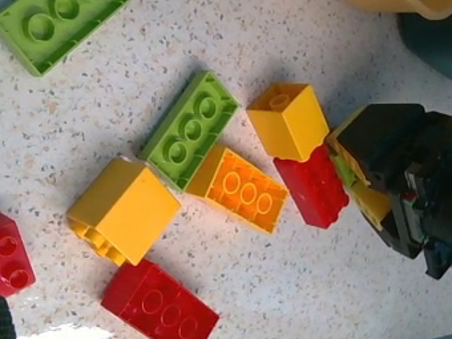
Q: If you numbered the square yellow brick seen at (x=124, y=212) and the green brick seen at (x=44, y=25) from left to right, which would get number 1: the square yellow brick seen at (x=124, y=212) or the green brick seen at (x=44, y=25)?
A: the green brick
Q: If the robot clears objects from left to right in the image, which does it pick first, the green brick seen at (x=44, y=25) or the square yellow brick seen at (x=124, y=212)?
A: the green brick
